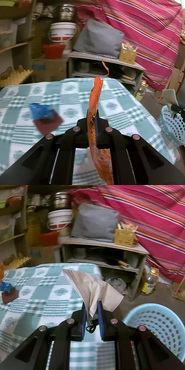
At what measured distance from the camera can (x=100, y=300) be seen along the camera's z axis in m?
0.118

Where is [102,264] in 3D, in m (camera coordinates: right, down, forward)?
(0.092, -0.125, 0.842)

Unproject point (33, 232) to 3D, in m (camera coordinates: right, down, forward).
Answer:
(-0.634, -0.495, 0.766)

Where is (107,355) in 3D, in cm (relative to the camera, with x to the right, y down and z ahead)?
(3.2, 16.7, 14.2)

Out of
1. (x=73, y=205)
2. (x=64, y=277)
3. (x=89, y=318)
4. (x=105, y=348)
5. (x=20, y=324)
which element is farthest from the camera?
(x=73, y=205)

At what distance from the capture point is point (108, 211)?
2.040ft

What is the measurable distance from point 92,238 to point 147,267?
32.84 inches

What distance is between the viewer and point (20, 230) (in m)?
0.612

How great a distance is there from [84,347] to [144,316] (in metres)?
0.220

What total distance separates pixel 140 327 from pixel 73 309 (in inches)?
8.79

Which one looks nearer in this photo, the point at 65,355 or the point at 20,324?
the point at 65,355

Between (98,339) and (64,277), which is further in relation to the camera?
(64,277)

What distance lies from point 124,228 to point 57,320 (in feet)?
2.431

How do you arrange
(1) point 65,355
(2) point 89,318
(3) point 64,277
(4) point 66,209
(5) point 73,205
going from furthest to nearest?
(5) point 73,205, (4) point 66,209, (3) point 64,277, (2) point 89,318, (1) point 65,355

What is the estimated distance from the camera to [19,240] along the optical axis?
688 millimetres

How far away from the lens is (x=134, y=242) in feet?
2.624

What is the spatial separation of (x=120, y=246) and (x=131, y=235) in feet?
0.450

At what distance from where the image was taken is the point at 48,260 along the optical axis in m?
0.738

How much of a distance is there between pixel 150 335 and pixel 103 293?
88mm

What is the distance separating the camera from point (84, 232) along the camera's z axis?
0.821m

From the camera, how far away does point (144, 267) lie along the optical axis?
3.570 ft

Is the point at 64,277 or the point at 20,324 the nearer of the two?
the point at 20,324

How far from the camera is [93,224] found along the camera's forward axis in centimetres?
71.1
